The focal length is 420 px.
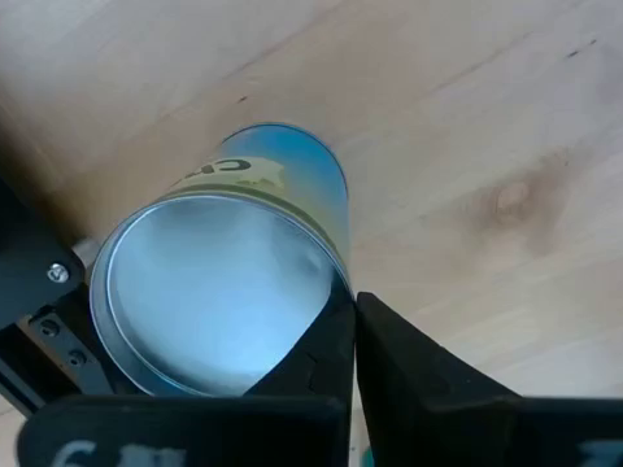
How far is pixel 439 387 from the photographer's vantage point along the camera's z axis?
0.06 meters

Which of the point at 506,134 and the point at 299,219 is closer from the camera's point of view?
the point at 299,219

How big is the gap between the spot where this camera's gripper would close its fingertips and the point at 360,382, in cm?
2.2

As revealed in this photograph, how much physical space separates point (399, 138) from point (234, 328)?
10.7 centimetres

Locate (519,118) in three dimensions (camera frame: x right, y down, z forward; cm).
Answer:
(8.5, -4.7, 17.1)

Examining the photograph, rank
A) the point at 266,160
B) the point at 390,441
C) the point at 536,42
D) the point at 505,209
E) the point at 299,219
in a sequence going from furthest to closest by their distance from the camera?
the point at 505,209, the point at 536,42, the point at 266,160, the point at 299,219, the point at 390,441

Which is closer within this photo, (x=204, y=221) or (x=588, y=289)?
(x=204, y=221)

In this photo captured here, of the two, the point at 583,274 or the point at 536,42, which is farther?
the point at 583,274

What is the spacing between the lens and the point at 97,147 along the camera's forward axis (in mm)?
194

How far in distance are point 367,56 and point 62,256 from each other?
16.6 centimetres

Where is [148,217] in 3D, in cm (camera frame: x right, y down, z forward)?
(-4.4, -0.4, 11.2)

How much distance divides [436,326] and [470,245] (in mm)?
48

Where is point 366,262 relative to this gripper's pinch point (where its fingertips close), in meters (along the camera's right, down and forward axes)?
(0.017, -0.006, 0.096)

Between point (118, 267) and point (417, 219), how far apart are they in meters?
0.13

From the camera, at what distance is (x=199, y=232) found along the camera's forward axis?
0.375ft

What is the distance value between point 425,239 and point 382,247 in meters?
0.02

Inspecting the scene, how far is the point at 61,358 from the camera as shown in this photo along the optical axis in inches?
9.13

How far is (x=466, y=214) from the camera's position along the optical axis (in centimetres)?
19.0

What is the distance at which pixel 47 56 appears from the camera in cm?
17.9

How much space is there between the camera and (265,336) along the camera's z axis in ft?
0.40

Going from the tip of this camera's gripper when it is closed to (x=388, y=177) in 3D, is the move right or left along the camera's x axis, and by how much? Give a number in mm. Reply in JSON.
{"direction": "right", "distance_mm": 25}

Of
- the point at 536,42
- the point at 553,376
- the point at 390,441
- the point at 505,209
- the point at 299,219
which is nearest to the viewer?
the point at 390,441

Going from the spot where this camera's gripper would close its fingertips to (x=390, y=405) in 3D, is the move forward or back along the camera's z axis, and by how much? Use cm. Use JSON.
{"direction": "back", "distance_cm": 3.9}

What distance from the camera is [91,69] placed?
0.18 meters

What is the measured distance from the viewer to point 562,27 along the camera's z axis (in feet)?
0.51

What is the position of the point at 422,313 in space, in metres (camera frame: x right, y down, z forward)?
(0.057, 0.041, 0.215)

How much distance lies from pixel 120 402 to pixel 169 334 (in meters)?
0.09
